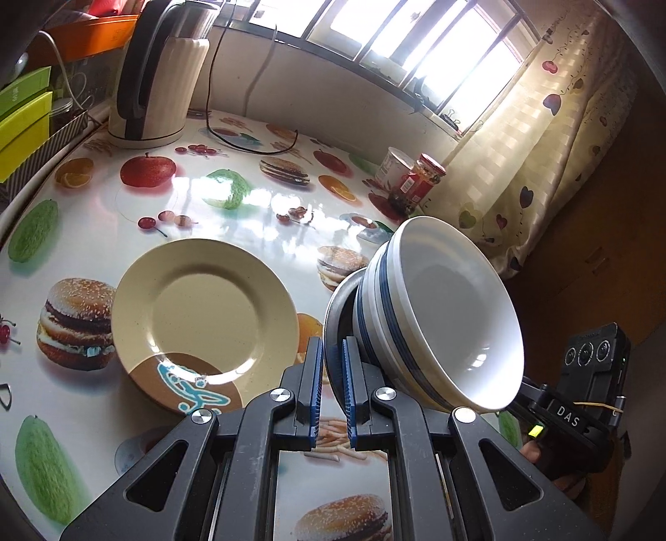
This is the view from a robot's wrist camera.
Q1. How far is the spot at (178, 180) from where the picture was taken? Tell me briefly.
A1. Roughly 270 millimeters from the viewpoint.

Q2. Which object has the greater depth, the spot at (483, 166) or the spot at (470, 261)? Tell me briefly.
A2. Looks like the spot at (483, 166).

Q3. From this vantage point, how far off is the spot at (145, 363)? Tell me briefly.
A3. Depth: 128 millimeters.

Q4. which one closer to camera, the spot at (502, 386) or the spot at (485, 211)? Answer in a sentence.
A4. The spot at (502, 386) is the nearer one.

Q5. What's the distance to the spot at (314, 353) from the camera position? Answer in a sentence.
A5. I'd say 103 millimeters.

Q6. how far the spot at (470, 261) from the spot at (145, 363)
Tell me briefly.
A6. About 226 millimeters apart.

